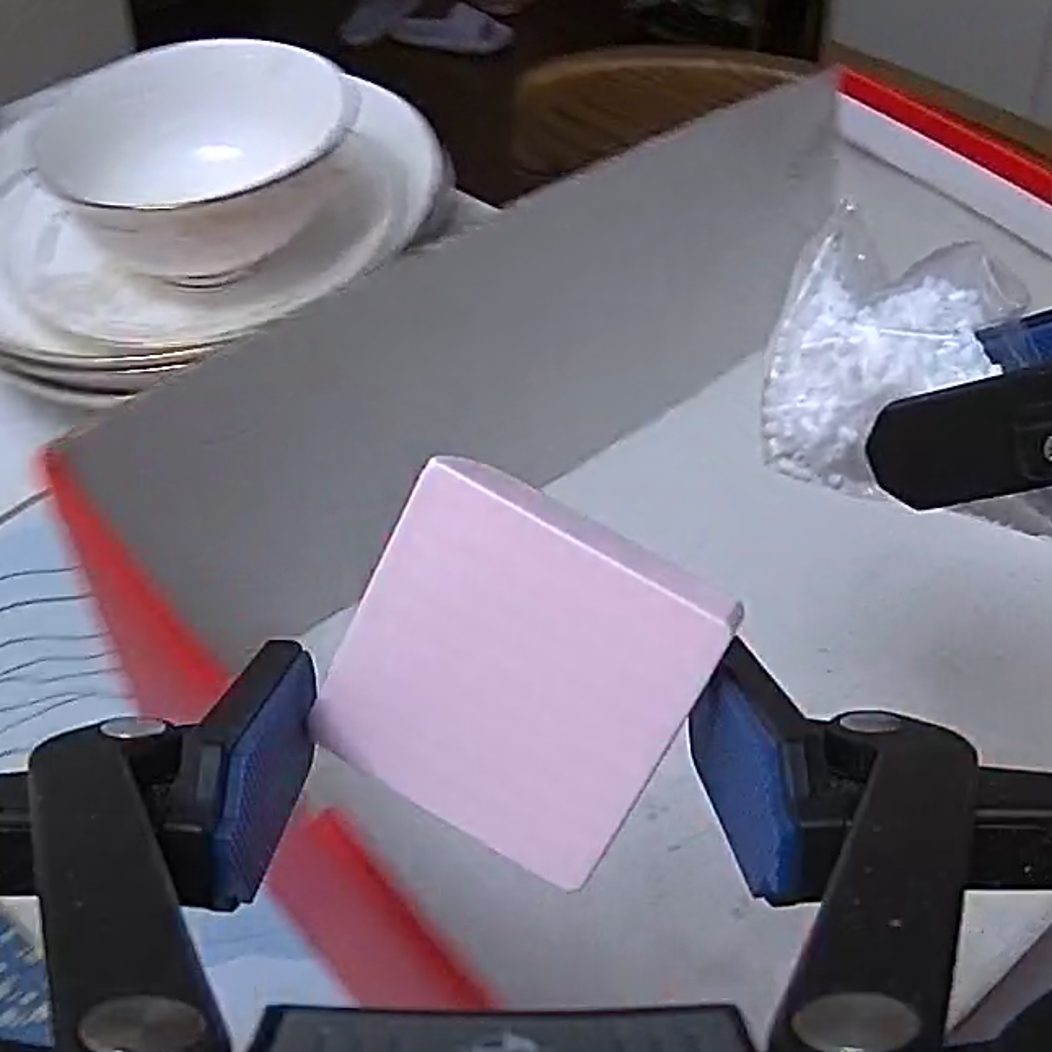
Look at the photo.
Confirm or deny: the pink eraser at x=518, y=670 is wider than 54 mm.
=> No.
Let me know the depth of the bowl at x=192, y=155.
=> Somewhere near 431 mm.
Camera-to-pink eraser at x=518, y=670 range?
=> Around 136 mm.
